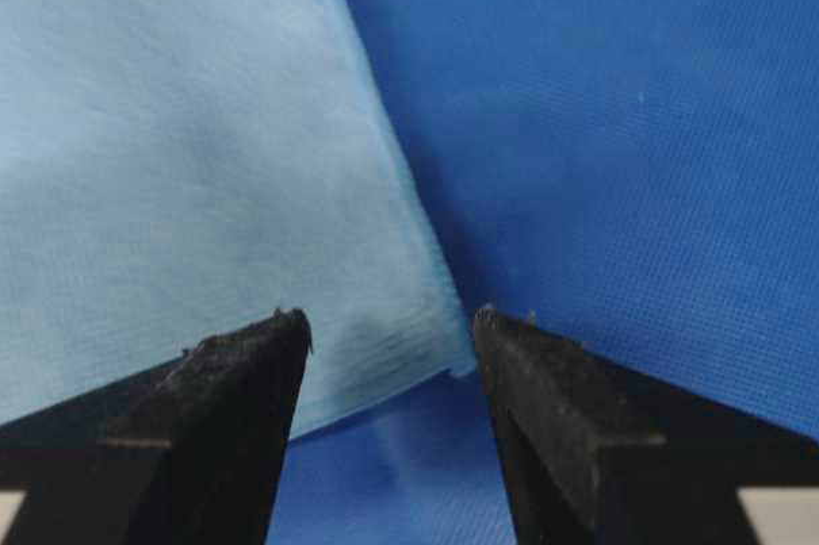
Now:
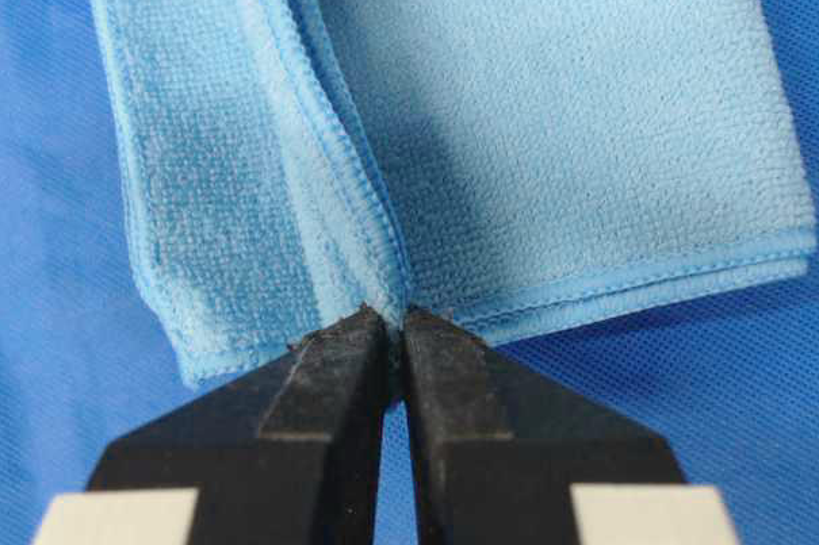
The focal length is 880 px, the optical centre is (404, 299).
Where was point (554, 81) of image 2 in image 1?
out of view
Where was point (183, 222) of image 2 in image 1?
out of view
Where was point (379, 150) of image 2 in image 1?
out of view
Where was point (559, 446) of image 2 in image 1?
on the gripper
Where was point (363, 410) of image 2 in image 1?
on the gripper
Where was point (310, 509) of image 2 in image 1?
on the gripper
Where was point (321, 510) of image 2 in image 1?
on the gripper
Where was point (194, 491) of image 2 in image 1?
on the gripper
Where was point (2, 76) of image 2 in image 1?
out of view
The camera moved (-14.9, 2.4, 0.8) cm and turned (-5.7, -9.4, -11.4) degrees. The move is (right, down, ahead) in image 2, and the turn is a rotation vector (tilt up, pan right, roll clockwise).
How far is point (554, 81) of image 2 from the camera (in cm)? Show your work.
Match in image 1: out of view, so can't triangulate
Depth ~ 17.3 cm
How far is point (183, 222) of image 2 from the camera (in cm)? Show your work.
Match in image 1: out of view, so can't triangulate
Depth ~ 16.8 cm
